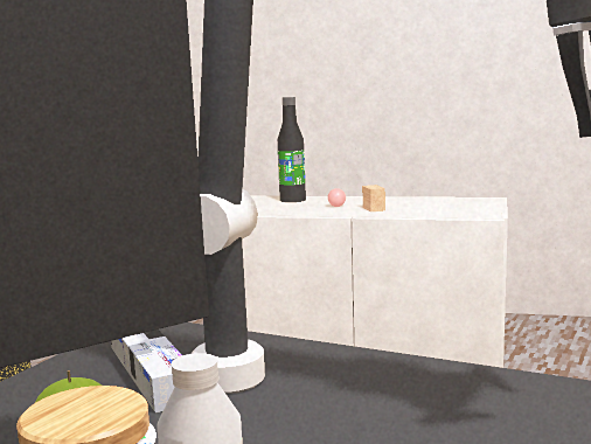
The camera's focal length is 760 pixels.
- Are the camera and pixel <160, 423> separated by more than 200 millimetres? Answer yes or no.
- Yes.
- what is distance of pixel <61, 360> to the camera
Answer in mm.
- 876 millimetres.
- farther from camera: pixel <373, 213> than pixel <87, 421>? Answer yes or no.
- Yes.
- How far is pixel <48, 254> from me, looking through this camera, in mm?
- 529 millimetres.
